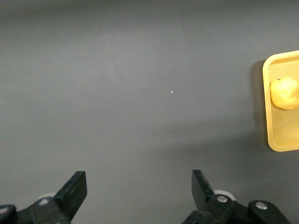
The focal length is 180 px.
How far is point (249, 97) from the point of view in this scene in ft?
1.635

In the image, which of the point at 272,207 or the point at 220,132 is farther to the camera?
the point at 220,132

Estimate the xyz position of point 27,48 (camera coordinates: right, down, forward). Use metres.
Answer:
(-0.342, -0.181, 0.498)

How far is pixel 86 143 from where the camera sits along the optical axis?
1.726 feet

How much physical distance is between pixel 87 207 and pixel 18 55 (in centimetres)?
48.6

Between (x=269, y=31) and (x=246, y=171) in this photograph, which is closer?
(x=269, y=31)

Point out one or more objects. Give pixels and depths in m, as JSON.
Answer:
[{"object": "tray", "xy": [280, 136], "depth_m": 0.503}, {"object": "potato", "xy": [285, 93], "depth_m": 0.450}]

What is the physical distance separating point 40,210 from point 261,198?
24.15 inches

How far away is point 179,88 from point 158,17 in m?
0.198

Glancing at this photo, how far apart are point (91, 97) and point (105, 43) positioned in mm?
152

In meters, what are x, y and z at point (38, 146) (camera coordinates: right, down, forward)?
(-0.334, 0.097, 0.531)

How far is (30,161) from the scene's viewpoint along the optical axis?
537 millimetres

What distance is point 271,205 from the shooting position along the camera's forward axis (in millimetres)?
96

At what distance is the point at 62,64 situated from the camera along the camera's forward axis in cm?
50.1

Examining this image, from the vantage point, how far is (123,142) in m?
0.523

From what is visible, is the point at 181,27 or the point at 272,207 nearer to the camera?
the point at 272,207

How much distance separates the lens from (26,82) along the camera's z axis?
509 mm

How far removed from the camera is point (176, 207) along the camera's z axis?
21.29 inches
